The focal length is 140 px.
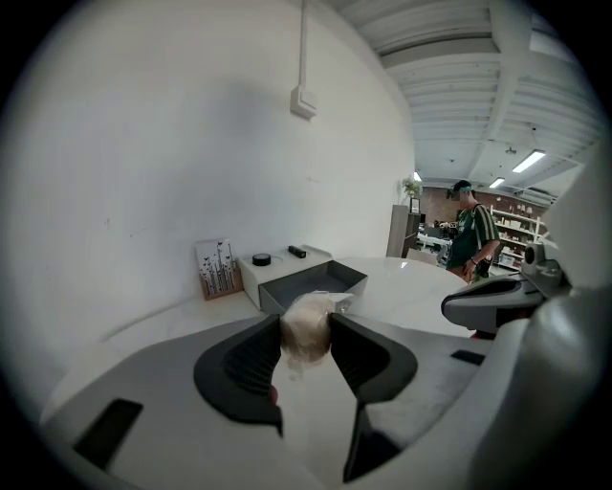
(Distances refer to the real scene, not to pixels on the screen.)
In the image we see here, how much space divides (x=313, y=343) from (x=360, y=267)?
51.4cm

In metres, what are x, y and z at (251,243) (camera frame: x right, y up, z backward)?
(-0.154, 0.005, -0.397)

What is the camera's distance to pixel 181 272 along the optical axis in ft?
0.939

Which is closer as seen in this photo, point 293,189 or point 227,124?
point 227,124

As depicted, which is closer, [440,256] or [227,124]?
[227,124]

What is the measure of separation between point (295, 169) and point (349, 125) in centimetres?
42.5

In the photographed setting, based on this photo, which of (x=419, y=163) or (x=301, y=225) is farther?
(x=419, y=163)

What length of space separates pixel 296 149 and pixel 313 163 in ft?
0.262

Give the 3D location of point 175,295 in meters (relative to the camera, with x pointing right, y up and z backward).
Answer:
(-0.325, -0.125, -0.281)

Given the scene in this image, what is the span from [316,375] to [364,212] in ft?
2.584

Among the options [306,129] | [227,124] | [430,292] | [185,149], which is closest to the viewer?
[185,149]

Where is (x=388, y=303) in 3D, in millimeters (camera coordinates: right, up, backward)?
(215, -150, -327)

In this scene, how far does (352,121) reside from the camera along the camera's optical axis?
563 mm

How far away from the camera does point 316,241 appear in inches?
22.41

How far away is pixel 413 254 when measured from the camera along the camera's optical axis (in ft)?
4.483

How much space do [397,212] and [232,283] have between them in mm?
1250

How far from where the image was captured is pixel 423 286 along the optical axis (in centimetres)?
39.4

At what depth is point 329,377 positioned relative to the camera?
164 millimetres

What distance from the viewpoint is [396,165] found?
40.16 inches

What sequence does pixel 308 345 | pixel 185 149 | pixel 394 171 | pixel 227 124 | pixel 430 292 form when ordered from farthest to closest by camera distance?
pixel 394 171 > pixel 430 292 > pixel 227 124 > pixel 185 149 > pixel 308 345

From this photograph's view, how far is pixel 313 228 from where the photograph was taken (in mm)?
542

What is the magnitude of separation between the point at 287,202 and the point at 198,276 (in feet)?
1.086

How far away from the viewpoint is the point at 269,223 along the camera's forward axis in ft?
1.386
